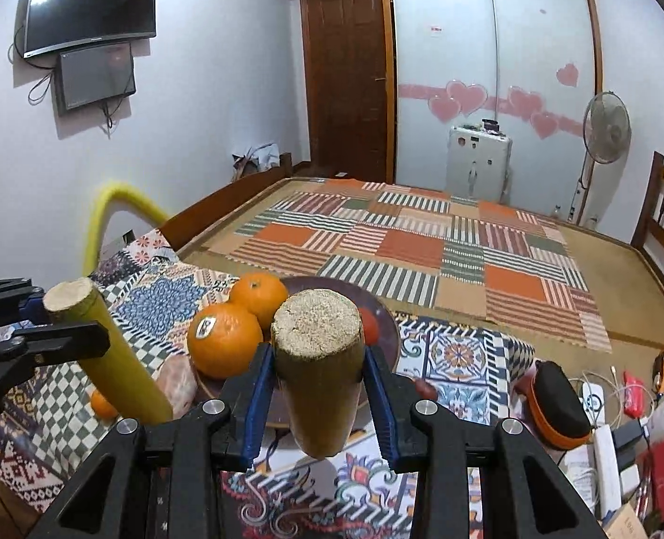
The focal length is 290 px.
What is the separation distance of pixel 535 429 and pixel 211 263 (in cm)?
84.3

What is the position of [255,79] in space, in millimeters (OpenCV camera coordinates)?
(-569, -1501, 1890)

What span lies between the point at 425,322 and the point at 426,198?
0.959 m

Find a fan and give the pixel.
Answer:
[606,128]

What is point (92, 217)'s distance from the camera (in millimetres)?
986

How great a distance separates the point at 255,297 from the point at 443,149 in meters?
1.972

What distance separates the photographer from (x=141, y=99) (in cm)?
106.5

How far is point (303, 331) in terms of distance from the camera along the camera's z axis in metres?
0.101

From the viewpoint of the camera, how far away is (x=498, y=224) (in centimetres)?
96.6

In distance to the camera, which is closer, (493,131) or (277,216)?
(277,216)

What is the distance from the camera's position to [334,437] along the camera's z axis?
127mm

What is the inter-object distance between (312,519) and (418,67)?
2.183 meters

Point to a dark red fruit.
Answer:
[424,386]

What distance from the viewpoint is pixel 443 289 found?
2.165 ft

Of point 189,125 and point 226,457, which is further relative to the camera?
point 189,125

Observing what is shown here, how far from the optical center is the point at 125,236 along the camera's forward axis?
3.946 ft

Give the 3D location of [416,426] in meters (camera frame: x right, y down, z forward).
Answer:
(0.024, 0.043, 0.070)

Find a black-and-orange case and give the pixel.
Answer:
[556, 408]

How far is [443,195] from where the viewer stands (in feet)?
3.907

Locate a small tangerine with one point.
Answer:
(103, 403)

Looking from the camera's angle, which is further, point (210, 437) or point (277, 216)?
point (277, 216)
